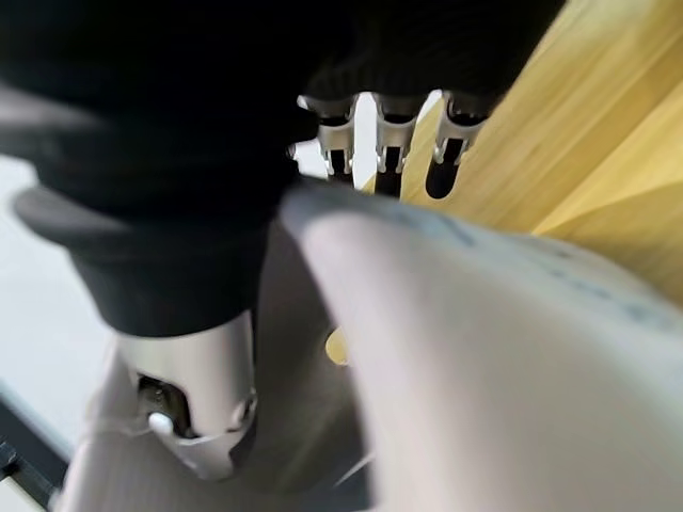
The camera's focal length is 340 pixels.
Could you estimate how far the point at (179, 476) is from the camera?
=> From where the picture was taken, the point at (179, 476) is about 8.2 cm away.
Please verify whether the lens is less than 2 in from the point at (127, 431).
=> no
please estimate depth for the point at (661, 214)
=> From the lens, the point at (661, 214) is about 12.4 cm away.
